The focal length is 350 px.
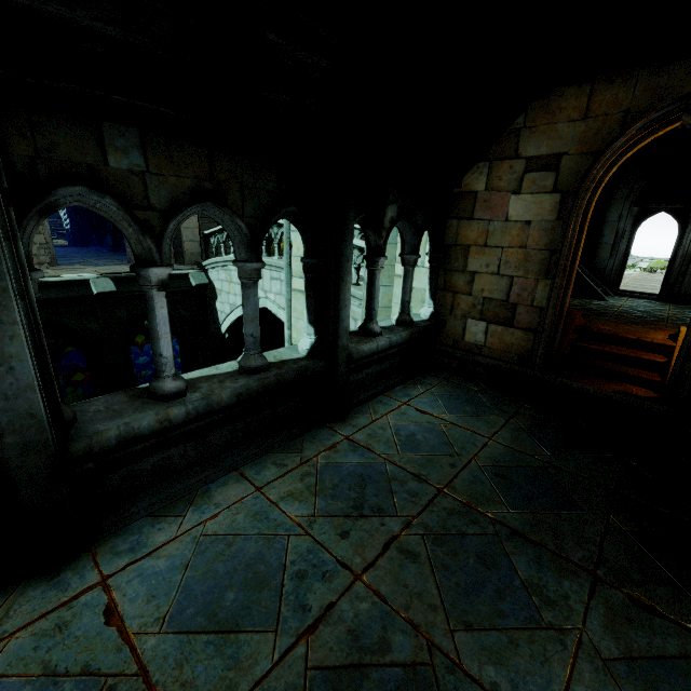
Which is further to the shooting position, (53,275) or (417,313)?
(53,275)

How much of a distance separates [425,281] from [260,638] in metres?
6.30

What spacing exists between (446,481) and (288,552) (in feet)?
6.09

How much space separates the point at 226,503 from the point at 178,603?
3.12 feet

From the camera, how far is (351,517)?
10.8ft

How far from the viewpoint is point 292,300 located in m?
4.87

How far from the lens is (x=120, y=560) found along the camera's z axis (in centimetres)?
277

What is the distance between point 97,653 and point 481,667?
2.42 metres

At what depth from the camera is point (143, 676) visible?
2.08m

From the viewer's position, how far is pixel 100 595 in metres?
2.51

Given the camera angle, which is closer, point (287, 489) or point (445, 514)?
point (445, 514)

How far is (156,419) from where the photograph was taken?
306 centimetres

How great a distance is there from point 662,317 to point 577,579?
25.5 feet

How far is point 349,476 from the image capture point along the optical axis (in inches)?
151

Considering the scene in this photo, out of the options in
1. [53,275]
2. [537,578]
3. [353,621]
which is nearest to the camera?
[353,621]

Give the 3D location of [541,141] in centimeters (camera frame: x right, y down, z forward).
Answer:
(303, -315, 535)

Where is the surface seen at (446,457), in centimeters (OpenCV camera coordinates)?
(124, 137, 423)

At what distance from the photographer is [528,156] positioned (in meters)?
5.50

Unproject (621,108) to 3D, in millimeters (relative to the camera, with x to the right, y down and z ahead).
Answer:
(3727, -3202, 4668)

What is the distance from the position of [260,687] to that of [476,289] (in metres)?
6.17

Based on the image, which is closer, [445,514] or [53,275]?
[445,514]

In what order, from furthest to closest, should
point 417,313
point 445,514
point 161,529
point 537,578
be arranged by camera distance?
1. point 417,313
2. point 445,514
3. point 161,529
4. point 537,578

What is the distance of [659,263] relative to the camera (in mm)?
23297
